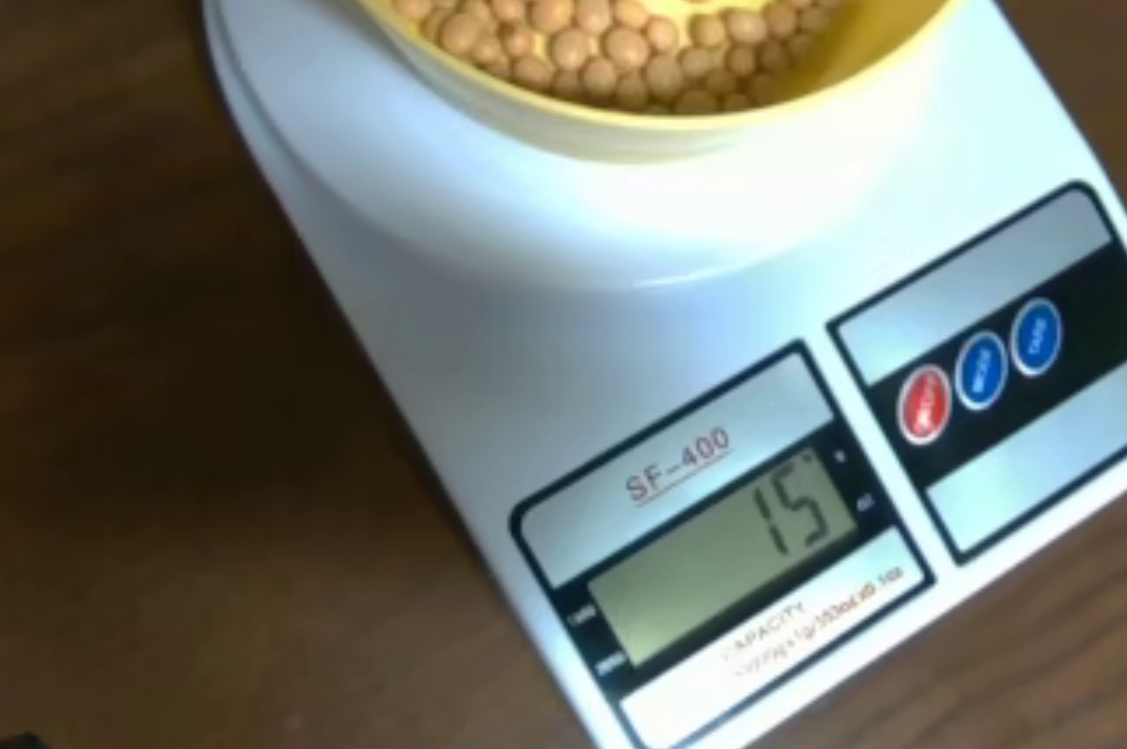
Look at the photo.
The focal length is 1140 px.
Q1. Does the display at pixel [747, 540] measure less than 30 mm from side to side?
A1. Yes.

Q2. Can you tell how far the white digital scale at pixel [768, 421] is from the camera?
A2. I'd say 221 mm.

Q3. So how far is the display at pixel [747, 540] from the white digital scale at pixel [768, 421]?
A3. Roughly 23 mm in a straight line.

